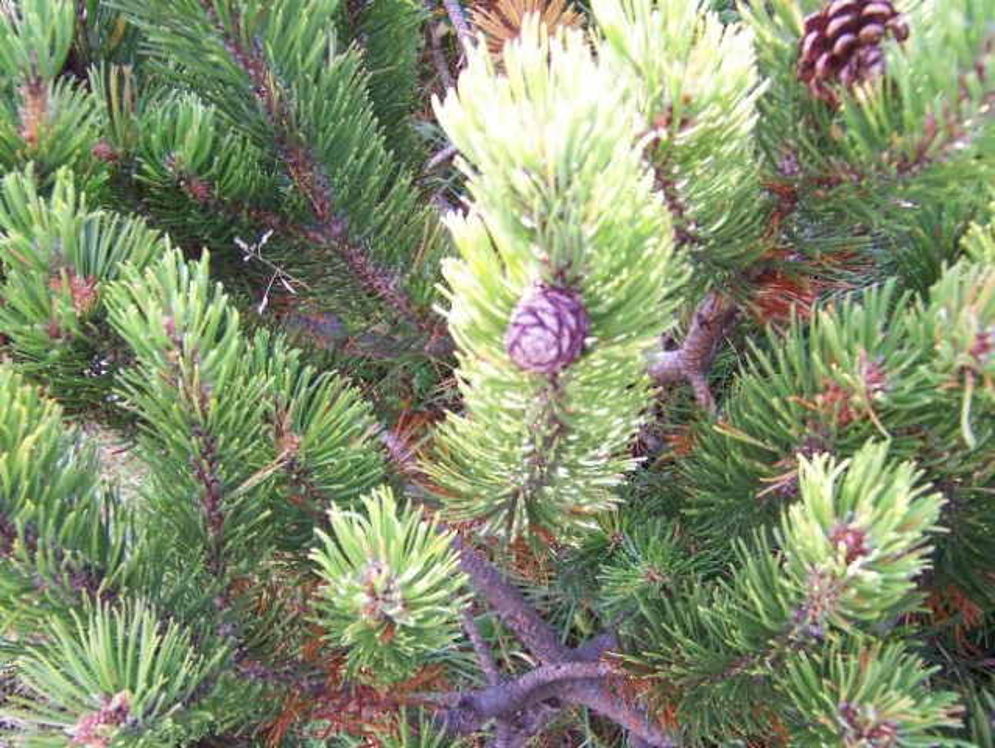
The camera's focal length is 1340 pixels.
- i need the depth for the twig at pixel (509, 605)
Give it in inches.
- ~25.6 inches.
- Looking at this photo, would you say the brown pine cone at pixel (547, 329) is nearer to the camera than the surface at (69, 569)?
- Yep.
- Length of the straight line joining the twig at pixel (509, 605) and the brown pine cone at pixel (547, 329), in inches?
- ~11.0 inches.
